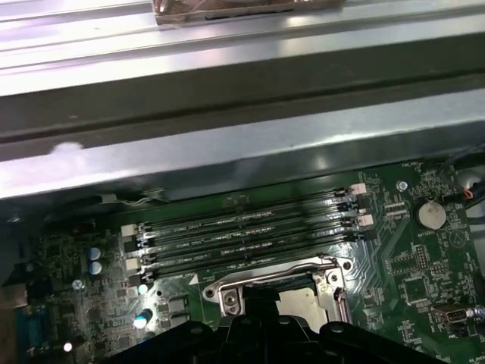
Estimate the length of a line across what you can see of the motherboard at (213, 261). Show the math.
Real size ≈ 30.8 cm
Endpoints: (29, 262), (477, 261)
Size in pixels = √((477 − 29)² + (262 − 261)²) = 448 px
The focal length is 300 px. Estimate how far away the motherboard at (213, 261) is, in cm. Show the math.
Distance = focal length × real size ÷ size in pixels = 300 × 30.8 ÷ 448 = 20.6 cm
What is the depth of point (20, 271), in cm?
17.8
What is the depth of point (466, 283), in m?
0.21
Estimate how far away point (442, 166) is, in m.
0.22
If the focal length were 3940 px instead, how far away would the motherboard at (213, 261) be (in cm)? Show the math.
Distance = focal length × real size ÷ size in pixels = 3940 × 30.8 ÷ 448 = 270.9 cm
